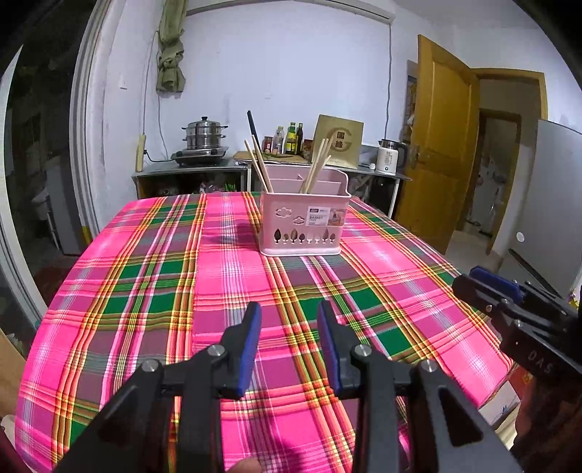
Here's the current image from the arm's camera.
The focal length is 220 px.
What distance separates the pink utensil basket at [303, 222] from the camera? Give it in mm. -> 361 mm
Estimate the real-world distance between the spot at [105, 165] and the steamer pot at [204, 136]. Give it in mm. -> 642 mm
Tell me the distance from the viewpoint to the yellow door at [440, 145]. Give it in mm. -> 1319 mm
